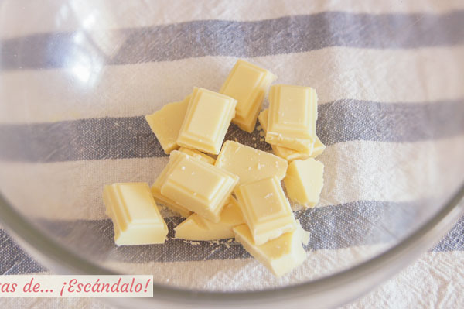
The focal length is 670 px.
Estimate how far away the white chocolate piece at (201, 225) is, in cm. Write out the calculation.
Endpoints: (176, 238), (240, 210)
Physical size: about 2.9 cm
Apparent size = sqrt((240 - 176)^2 + (238 - 210)^2) = 70 px
Distance from the camera = focal length * physical size / apparent size = 670 * 2.9 / 70 = 27.8 cm
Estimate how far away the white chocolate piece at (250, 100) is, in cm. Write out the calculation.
Endpoints: (256, 65), (232, 122)
Physical size: about 2.8 cm
Apparent size = sqrt((256 - 232)^2 + (122 - 65)^2) = 62 px
Distance from the camera = focal length * physical size / apparent size = 670 * 2.8 / 62 = 30.3 cm
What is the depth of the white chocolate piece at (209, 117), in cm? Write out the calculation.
Endpoints: (217, 92), (198, 151)
Physical size: about 2.7 cm
Apparent size = sqrt((217 - 198)^2 + (151 - 92)^2) = 62 px
Distance from the camera = focal length * physical size / apparent size = 670 * 2.7 / 62 = 29.2 cm
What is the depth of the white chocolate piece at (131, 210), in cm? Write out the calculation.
Endpoints: (104, 187), (164, 242)
Physical size: about 4.0 cm
Apparent size = sqrt((164 - 104)^2 + (242 - 187)^2) = 81 px
Distance from the camera = focal length * physical size / apparent size = 670 * 4.0 / 81 = 33.1 cm
